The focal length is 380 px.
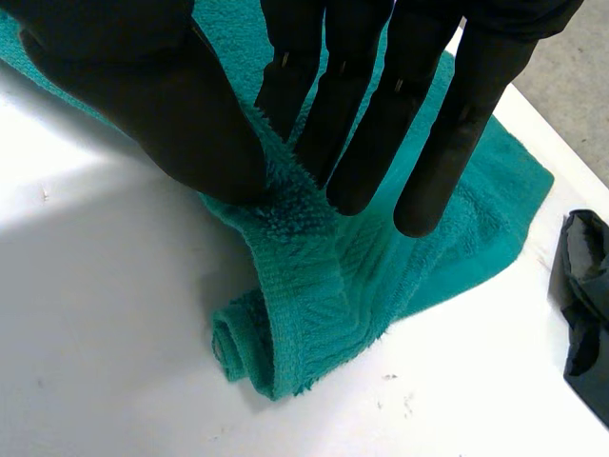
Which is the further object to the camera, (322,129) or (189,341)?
(322,129)

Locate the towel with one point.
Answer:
[314, 276]

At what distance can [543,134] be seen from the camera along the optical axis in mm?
502

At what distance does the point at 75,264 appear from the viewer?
0.107 m

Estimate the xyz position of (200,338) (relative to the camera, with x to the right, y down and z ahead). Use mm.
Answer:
(-31, 35, 115)

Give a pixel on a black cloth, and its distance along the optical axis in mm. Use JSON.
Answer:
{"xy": [585, 305], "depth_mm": 234}

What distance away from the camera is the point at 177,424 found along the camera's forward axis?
0.100m

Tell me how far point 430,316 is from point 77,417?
0.144 meters

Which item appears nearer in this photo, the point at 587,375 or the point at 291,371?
the point at 291,371

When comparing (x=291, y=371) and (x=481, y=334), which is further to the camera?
(x=481, y=334)

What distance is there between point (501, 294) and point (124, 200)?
0.209 m

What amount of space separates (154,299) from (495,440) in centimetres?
15.1

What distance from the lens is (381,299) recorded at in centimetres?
15.6

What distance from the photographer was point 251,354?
113 millimetres

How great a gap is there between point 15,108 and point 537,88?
25.47 inches

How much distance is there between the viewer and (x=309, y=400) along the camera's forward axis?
0.404 feet

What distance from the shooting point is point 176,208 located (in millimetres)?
132

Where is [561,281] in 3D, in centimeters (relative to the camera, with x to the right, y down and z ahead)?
(19.3, 4.1, 27.5)

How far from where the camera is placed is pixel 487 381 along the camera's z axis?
17.5 centimetres
